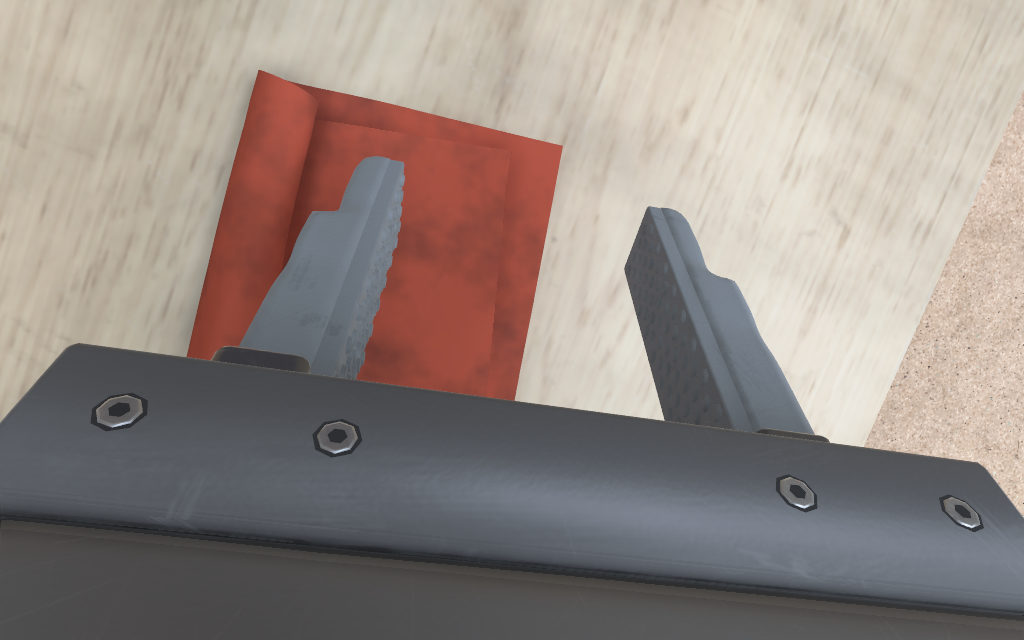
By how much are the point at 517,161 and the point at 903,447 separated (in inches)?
56.29

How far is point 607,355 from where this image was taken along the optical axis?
0.221 metres

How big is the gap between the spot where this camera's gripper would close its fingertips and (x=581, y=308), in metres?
0.074

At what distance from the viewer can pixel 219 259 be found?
0.174 metres

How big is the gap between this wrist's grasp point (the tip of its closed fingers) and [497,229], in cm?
5.6

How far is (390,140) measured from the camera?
0.640ft

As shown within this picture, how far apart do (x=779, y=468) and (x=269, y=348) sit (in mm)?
69

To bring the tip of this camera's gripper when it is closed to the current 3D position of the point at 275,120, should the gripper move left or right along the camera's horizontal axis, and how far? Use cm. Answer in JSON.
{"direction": "left", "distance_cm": 7.0}

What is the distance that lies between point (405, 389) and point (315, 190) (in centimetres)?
14.9

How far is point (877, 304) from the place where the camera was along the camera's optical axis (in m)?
0.234

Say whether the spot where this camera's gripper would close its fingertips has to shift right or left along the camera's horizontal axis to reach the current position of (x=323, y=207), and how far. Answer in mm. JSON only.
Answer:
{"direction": "left", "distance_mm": 66}

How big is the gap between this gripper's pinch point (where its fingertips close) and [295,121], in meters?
0.074

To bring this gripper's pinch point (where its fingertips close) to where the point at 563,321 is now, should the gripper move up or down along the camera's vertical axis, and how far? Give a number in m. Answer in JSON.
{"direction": "down", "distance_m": 0.027}

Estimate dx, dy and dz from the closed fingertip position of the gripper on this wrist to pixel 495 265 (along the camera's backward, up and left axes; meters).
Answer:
(-0.056, -0.007, 0.008)

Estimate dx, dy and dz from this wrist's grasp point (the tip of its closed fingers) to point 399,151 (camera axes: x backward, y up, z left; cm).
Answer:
(-4.6, 3.0, 4.0)

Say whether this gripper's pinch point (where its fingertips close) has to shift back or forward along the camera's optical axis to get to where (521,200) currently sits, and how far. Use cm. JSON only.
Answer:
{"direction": "forward", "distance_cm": 5.7}

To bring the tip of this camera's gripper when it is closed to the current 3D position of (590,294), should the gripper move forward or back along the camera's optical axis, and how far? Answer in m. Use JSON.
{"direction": "forward", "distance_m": 0.066}

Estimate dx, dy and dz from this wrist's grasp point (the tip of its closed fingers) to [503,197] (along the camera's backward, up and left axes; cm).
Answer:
(-5.0, 1.6, 0.5)

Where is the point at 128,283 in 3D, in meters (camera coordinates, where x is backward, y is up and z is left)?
(-0.195, 0.012, 0.127)

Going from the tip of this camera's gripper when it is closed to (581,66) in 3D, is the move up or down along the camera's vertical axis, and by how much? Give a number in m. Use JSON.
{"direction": "up", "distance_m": 0.062}
